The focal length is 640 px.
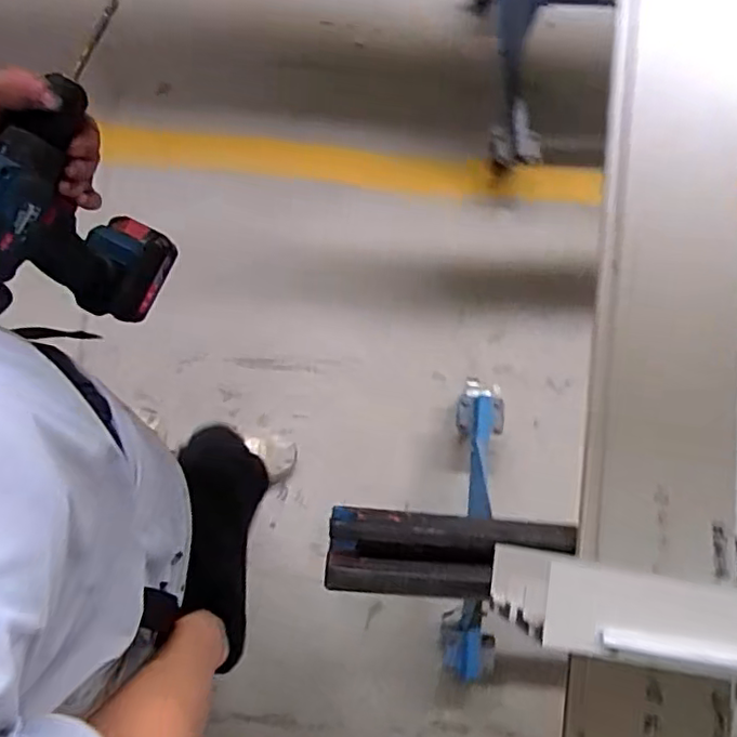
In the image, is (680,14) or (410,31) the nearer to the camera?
(680,14)

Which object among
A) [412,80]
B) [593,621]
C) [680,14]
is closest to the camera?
[593,621]

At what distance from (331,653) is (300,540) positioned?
254 millimetres

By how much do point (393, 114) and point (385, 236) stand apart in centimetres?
35.6

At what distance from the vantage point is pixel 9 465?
291 millimetres

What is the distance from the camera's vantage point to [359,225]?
5.468ft

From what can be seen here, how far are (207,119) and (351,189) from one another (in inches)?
18.53

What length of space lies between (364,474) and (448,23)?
1.326m

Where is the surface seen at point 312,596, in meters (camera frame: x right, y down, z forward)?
(-0.131, 0.522, 1.466)

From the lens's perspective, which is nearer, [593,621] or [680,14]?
[593,621]

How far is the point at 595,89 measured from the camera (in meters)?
1.665

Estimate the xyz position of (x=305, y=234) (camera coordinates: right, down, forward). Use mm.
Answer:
(-167, -354, 1663)

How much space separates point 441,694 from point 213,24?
6.212ft

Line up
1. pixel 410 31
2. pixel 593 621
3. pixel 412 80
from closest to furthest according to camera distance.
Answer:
pixel 593 621, pixel 412 80, pixel 410 31

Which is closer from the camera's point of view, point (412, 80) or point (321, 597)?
point (321, 597)

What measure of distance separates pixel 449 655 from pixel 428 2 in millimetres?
1773

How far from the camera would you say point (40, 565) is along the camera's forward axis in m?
0.291

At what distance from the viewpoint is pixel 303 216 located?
65.96 inches

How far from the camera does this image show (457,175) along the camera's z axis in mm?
1717

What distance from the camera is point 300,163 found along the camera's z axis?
168.1 centimetres

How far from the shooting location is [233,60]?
172.7 cm

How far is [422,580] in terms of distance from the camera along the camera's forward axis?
68.0 cm

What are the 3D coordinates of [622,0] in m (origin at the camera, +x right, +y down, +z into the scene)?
(0.597, -0.868, 1.513)
